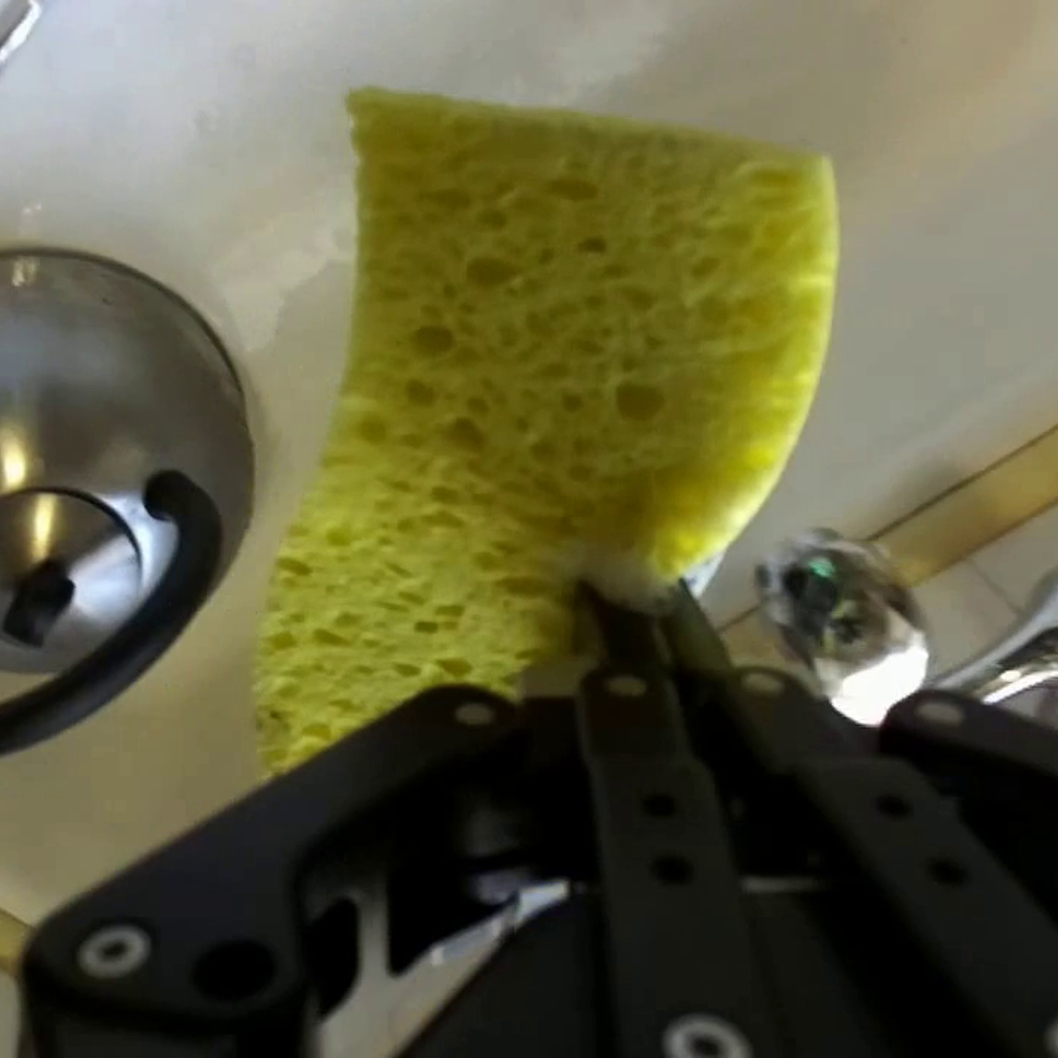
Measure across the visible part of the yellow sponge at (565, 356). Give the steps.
True size ~ 7.7 cm
Edges: (513, 676), (604, 119)
Size in pixels = sqrt((604 - 513)**2 + (676 - 119)**2) = 564 px
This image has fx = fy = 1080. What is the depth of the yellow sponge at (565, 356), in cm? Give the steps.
Distance from the camera = focal length * true size / size in pixels = 1080 * 7.7 / 564 = 14.7 cm
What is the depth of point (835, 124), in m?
0.543
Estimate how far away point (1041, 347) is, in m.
0.478
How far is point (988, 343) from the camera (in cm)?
49.3
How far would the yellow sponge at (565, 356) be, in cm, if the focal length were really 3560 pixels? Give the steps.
Distance from the camera = focal length * true size / size in pixels = 3560 * 7.7 / 564 = 48.6 cm
